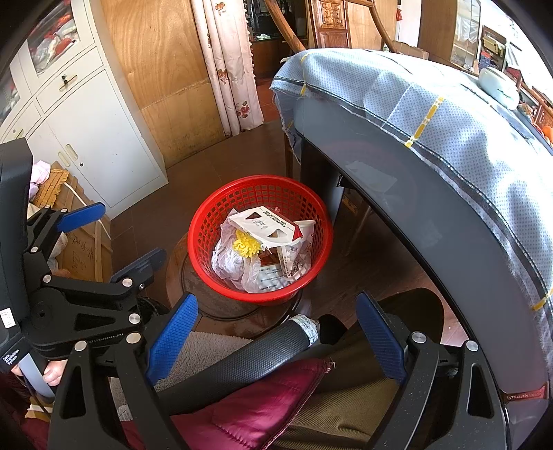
**Question:** Give me the direct distance from the red basket located at column 207, row 222 to the white carton located at column 266, row 225.
**Answer:** 10.6 cm.

**Question:** Give me the direct distance from point column 275, row 401 to point column 265, row 140.
**Answer:** 150.5 cm.

**Question:** Give me the direct distance from point column 130, row 310 to point column 133, row 210.
**Answer:** 133.7 cm.

**Question:** Give me the direct distance from point column 325, row 398 to point column 197, row 215.
**Answer:** 29.4 cm.

**Question:** Tell me how far into the scene the red basket located at column 207, row 222 sits, measured from the camera.
**Answer:** 32.7 cm.

